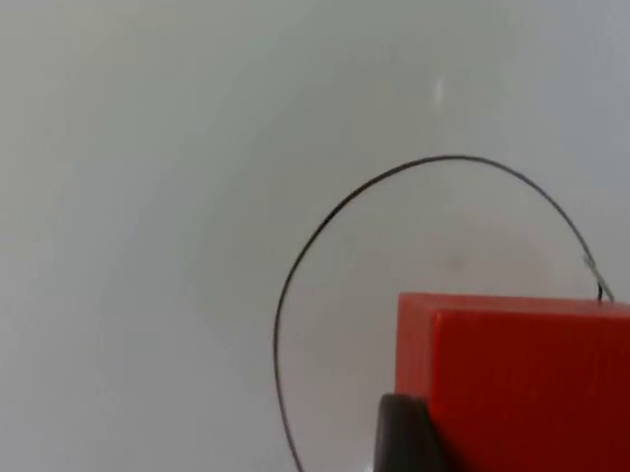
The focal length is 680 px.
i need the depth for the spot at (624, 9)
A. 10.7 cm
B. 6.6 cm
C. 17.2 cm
C.
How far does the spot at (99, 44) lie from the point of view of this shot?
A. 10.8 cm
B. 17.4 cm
B.
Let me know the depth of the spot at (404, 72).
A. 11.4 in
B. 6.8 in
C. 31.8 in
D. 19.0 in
B.
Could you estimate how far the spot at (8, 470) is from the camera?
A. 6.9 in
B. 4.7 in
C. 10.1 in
A.
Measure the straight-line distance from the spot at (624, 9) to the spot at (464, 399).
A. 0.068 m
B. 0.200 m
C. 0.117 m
C.
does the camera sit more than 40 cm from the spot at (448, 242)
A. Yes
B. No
B.
